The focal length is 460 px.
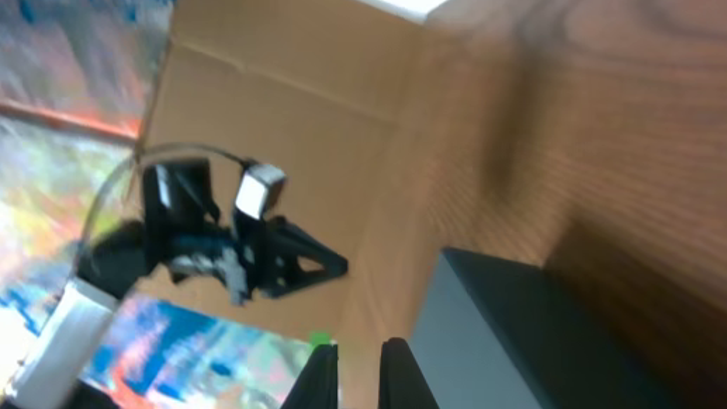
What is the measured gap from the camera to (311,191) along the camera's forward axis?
3.497ft

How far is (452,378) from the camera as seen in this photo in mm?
275

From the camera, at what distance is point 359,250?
3.656 ft

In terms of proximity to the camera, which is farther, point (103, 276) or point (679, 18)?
point (103, 276)

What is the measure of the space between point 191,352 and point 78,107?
2.189 feet

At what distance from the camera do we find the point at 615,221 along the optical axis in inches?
11.61

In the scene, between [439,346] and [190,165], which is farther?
[190,165]

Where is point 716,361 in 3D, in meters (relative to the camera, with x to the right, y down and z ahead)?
(0.157, 0.070, 0.211)

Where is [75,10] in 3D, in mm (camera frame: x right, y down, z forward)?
(-612, -412, 929)

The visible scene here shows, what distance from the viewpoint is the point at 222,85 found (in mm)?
987

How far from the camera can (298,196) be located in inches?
41.95

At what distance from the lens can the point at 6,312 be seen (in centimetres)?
109.5

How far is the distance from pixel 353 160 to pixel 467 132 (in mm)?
494

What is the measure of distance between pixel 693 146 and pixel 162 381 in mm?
1284

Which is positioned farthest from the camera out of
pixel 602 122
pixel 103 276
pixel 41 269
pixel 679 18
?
pixel 41 269

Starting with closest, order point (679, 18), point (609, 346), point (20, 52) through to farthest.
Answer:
point (609, 346)
point (679, 18)
point (20, 52)

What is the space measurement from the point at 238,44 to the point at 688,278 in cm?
93.4

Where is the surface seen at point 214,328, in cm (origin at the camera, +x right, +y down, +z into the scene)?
(-39.2, 32.5, 116.7)

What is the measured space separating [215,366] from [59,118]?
724 millimetres

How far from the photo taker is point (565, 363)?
8.86 inches

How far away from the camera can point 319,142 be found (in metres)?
1.04

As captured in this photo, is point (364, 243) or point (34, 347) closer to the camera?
point (34, 347)

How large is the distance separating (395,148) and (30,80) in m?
0.82
